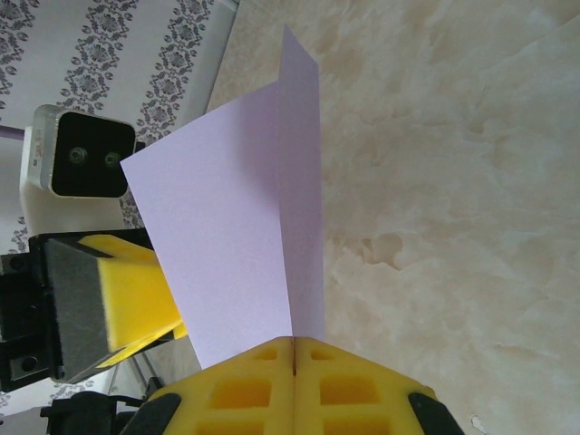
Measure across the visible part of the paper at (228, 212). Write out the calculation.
Real span ~ 6.4 cm
Edge pixels: (152, 242), (320, 177)
Span in pixels = sqrt((320 - 152)**2 + (242 - 177)**2) = 180 px
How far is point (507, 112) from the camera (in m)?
0.230
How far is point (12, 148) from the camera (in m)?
0.599
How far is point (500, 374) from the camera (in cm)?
19.6
